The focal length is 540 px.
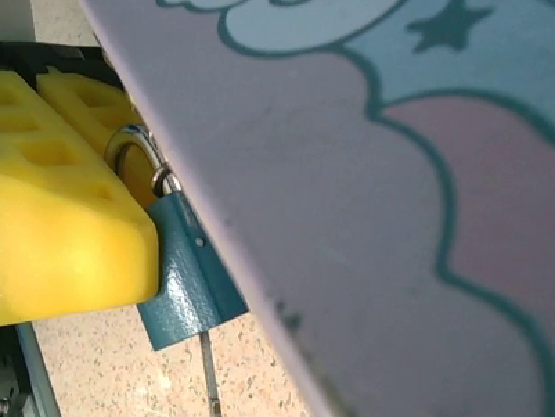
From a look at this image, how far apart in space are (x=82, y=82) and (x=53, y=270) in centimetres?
5.7

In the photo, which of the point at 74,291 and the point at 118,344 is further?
the point at 118,344

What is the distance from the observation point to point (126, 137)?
0.11 m

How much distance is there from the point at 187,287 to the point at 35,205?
3.0 centimetres

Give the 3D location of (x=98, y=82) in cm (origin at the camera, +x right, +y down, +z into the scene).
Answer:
(-4.5, -3.2, 13.6)

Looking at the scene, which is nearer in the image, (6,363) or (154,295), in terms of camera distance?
(154,295)

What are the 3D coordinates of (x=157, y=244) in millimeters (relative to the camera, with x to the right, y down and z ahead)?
(-22, 6, 96)

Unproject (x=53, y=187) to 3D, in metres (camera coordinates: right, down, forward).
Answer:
(-0.039, -0.004, 0.092)

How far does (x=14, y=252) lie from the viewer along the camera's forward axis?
9.3cm

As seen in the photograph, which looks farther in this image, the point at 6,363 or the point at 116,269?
the point at 6,363

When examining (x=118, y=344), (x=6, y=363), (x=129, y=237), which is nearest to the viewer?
(x=129, y=237)

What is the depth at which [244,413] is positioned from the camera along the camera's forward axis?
0.787 feet

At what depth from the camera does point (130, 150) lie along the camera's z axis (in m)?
0.11

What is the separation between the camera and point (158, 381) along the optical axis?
0.29 metres

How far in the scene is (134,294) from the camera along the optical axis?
0.316 feet

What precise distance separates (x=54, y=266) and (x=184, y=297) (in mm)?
24

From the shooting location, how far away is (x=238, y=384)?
0.24 meters

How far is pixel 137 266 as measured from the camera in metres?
0.10

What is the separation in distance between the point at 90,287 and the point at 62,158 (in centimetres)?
2.7

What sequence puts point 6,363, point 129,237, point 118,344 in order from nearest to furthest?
point 129,237
point 118,344
point 6,363

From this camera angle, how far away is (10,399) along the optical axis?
0.43 metres

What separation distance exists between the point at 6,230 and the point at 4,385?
0.42m
